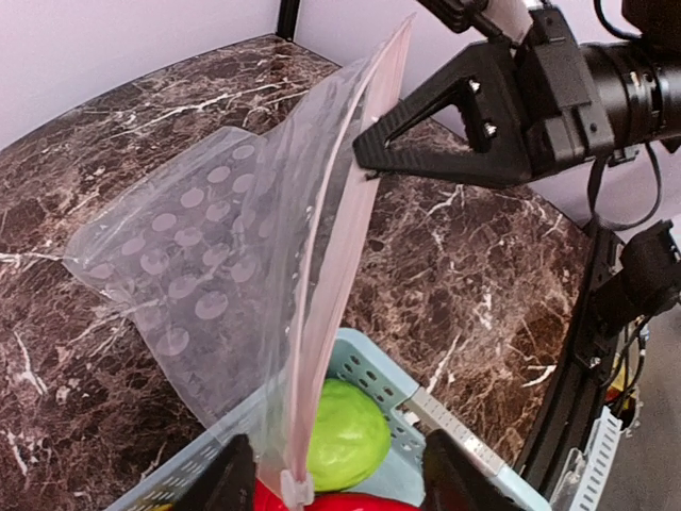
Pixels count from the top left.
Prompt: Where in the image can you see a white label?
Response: white label not visible

